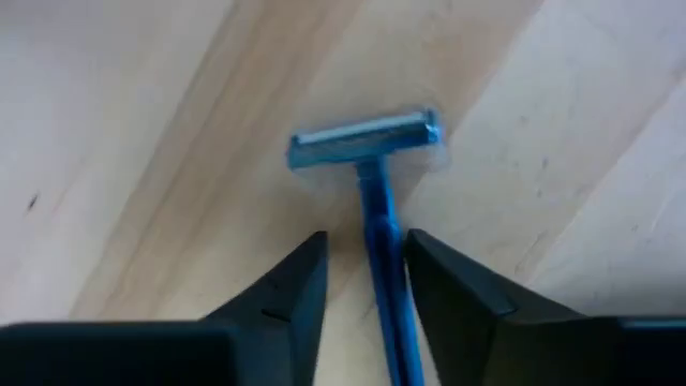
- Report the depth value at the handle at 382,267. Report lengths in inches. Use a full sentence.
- Looking through the camera, the handle at 382,267 is about 4.1 inches away.
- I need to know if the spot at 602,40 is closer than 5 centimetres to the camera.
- no
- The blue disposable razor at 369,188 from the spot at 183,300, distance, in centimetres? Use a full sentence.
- The spot at 183,300 lies at a distance from the blue disposable razor at 369,188 of about 7.1 centimetres.
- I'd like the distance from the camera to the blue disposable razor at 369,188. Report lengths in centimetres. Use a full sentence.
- The depth of the blue disposable razor at 369,188 is 10.2 centimetres.
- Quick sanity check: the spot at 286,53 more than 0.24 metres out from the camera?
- no
